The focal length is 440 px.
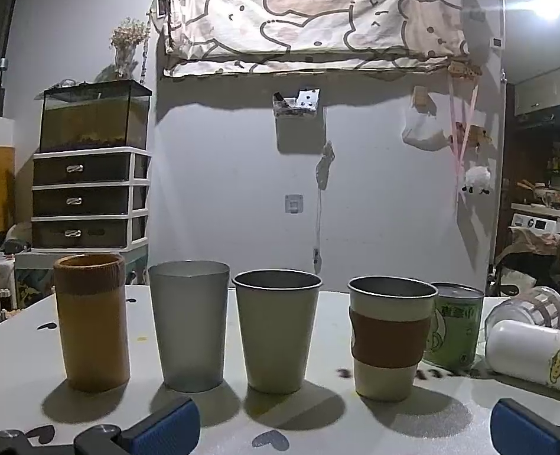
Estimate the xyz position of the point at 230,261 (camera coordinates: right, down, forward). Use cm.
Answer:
(-15.4, 10.3, 137.0)

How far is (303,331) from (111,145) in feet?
3.213

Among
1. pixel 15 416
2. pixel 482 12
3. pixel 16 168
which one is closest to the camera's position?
pixel 15 416

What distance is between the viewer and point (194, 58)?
127.4cm

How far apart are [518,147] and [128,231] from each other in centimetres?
318.9

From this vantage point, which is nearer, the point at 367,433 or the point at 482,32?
the point at 367,433

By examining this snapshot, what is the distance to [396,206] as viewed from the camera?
1329 mm

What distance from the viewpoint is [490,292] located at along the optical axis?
1.344 meters

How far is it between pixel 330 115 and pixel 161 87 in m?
0.539

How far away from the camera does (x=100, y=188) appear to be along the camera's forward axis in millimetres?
1151

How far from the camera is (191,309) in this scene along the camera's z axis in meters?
0.371

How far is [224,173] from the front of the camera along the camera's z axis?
1350 millimetres

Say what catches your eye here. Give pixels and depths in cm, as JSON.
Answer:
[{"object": "brown cup", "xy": [91, 321], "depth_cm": 36.4}, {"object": "beige metal cup", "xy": [277, 332], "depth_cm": 36.9}, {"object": "brown sleeve", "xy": [391, 338], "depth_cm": 35.2}, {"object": "grey cup", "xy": [190, 326], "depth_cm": 37.4}, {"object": "green can", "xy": [454, 326], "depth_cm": 43.3}]

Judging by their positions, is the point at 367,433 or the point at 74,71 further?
the point at 74,71

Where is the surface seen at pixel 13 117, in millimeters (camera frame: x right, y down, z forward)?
(-965, -427, 1349)

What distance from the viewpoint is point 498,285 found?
1.340 meters

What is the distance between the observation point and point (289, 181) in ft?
4.409

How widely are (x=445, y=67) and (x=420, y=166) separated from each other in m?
0.330
